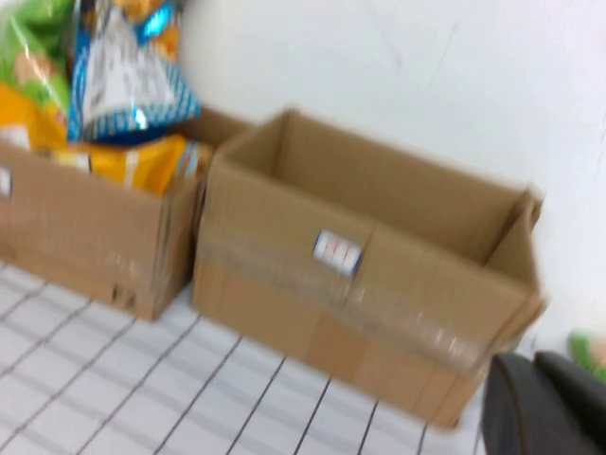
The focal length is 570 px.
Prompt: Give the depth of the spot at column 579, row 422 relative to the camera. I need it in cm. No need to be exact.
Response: 9 cm

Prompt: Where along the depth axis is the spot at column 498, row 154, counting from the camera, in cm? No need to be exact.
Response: 56 cm

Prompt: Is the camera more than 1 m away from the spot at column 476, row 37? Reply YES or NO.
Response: NO

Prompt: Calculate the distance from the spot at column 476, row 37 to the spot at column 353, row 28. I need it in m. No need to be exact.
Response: 0.11 m

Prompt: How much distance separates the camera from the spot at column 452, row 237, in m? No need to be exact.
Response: 0.57 m

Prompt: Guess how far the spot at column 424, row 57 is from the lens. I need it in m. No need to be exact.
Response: 0.54 m

